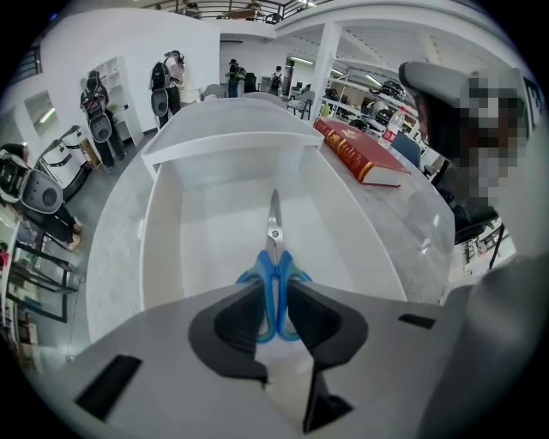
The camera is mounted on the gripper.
Is the surface at (220, 184) or is the surface at (345, 191) the farther one from the camera? The surface at (220, 184) is deeper.
Looking at this photo, what's the depth of the surface at (332, 189)? Estimated at 13.5cm.
how much farther is the surface at (297, 209) compared to the surface at (320, 277) Roughly 3.9cm.
Estimate the real-world distance between the surface at (220, 184) and the surface at (332, 189). Around 14.0cm, point to point.
Where along the depth axis is the surface at (280, 150), counting from the camera? 15.4cm or so.
Along the viewing direction, how far away is the surface at (334, 255)? About 13.5cm from the camera.
how far is the surface at (345, 191) from the surface at (280, 150) in real life Best guess: 9.4cm.
